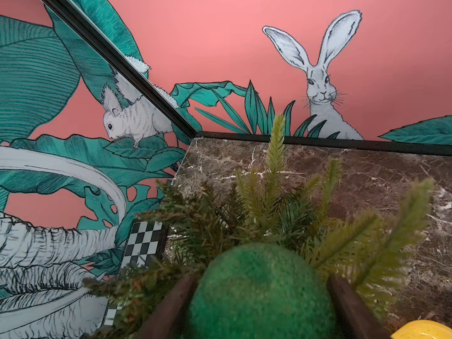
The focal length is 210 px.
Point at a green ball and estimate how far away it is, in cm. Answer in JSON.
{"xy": [261, 304], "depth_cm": 6.5}
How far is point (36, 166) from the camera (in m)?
0.499
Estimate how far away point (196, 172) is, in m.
0.718
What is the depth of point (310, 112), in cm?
52.8
